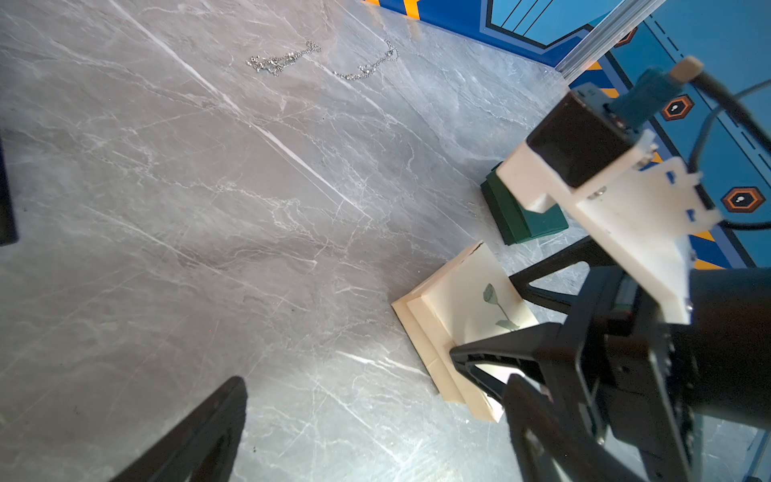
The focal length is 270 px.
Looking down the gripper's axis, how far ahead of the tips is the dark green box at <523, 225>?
About 21.2 cm.
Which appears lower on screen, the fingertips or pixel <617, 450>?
Pixel <617, 450> is lower in the photo.
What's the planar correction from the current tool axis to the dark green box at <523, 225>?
The gripper should go 16.3 cm right and 3.7 cm down.
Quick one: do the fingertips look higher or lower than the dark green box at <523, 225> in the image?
The fingertips are lower in the image.
